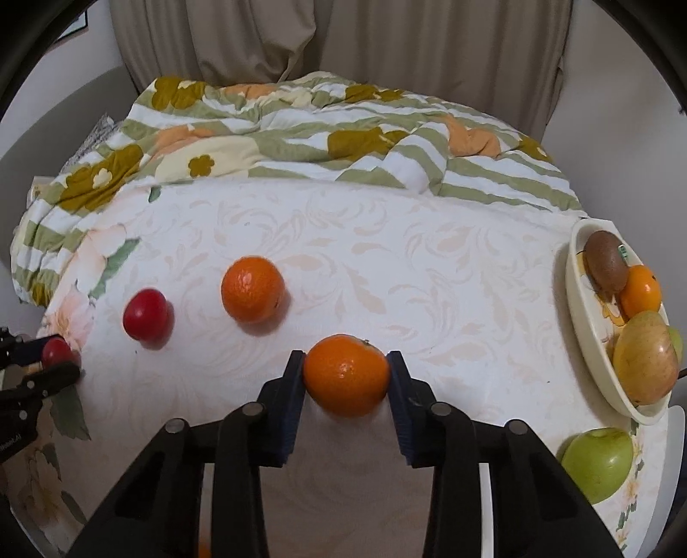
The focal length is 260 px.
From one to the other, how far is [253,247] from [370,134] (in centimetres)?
51.6

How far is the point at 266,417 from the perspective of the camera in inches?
2.87

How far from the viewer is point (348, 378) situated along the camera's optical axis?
0.097m

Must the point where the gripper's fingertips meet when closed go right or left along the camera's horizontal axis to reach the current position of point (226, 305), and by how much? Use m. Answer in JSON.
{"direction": "left", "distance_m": 0.061}

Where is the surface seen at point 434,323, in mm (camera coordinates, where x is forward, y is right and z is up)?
(147, 52, -18)

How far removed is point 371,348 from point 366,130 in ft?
2.112

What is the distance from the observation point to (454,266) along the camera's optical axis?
168 mm

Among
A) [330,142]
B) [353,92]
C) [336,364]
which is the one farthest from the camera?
[353,92]

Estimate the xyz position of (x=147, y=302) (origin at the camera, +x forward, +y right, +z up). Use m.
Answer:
(0.123, -0.116, -0.005)

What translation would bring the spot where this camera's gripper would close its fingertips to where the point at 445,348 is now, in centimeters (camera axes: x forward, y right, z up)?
(1.0, 5.6, 0.5)

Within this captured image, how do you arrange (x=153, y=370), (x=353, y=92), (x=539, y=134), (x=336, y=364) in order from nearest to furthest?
(x=336, y=364), (x=153, y=370), (x=353, y=92), (x=539, y=134)

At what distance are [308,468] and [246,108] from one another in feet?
2.918

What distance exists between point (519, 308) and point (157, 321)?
232 millimetres

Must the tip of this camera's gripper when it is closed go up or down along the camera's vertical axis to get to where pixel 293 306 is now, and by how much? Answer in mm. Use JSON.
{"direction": "up", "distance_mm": 29}

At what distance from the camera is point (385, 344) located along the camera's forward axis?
5.51 inches

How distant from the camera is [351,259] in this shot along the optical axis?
16.8cm

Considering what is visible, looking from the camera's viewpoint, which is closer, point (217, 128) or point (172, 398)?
point (172, 398)

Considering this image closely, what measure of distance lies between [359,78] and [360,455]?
1.350m

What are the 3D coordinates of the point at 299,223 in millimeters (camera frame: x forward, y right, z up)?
(183, -32, 50)

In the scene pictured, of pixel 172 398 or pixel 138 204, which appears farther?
pixel 138 204

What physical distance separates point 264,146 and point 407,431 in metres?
0.619

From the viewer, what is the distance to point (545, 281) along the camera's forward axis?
0.545ft

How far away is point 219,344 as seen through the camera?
0.136 metres

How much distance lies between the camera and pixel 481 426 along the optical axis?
6.9 centimetres

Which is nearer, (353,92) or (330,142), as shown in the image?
(330,142)

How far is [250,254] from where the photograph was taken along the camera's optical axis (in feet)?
0.553

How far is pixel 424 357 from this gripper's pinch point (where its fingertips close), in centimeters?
4.3
